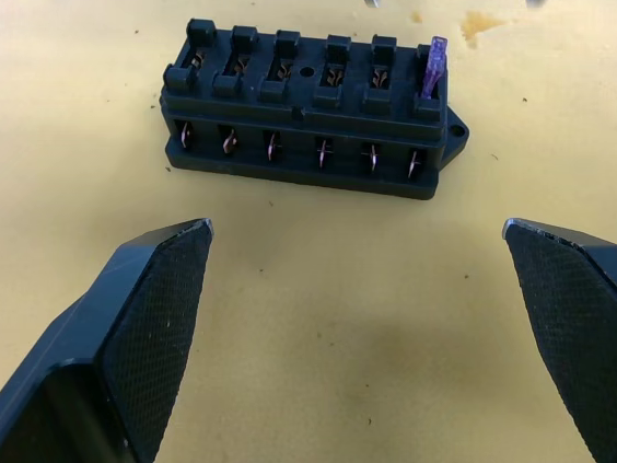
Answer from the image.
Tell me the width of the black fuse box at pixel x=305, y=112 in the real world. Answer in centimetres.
Just about 5.0 cm.
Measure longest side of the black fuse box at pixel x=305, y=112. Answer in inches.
3.9 in or so.
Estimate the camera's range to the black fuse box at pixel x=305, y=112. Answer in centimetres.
About 12.9 cm from the camera.
